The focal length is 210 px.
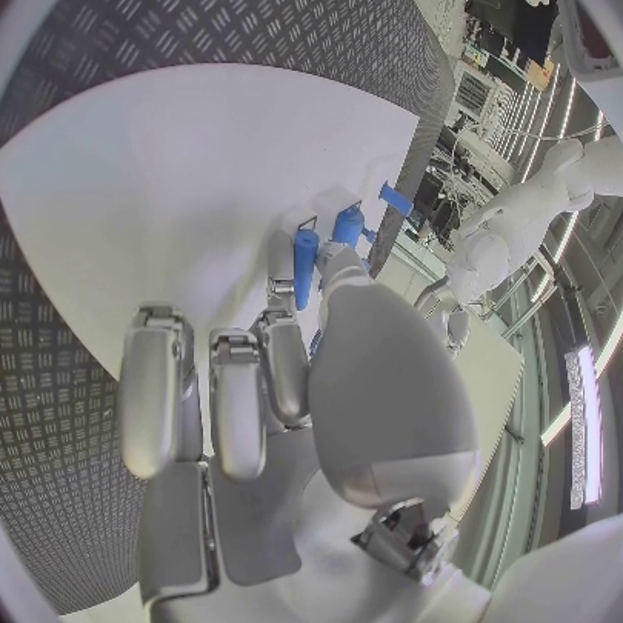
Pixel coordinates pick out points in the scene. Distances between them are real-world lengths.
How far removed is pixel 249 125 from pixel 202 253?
5.0 centimetres

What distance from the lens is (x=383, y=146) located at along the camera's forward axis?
0.19 metres

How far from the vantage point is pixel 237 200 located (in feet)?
0.29

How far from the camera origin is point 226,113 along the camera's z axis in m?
0.06

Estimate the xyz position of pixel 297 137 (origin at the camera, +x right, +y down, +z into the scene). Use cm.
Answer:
(-0.8, -7.4, 9.6)

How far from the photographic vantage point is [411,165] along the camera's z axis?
0.33 m

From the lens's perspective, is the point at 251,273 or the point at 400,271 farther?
the point at 400,271

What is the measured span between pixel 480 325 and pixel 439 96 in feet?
3.19

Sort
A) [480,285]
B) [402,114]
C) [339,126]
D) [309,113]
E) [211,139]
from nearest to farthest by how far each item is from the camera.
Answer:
[211,139] < [309,113] < [339,126] < [402,114] < [480,285]

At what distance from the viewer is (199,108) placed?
52 millimetres

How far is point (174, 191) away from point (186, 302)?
0.147 feet

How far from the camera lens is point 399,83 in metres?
0.14

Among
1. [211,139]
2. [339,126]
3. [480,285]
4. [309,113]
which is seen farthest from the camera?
[480,285]

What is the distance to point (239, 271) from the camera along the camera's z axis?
11.4cm

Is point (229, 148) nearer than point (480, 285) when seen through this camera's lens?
Yes

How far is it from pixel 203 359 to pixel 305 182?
0.11m

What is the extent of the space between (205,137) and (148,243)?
0.125 ft

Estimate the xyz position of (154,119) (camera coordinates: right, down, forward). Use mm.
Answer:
(-49, -47, 42)

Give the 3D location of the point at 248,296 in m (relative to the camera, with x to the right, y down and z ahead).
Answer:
(-0.042, -0.008, 0.133)

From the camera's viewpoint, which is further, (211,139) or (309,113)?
(309,113)

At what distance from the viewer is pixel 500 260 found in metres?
0.26

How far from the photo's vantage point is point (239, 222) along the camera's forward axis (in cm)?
9.5

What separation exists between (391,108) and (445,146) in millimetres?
661
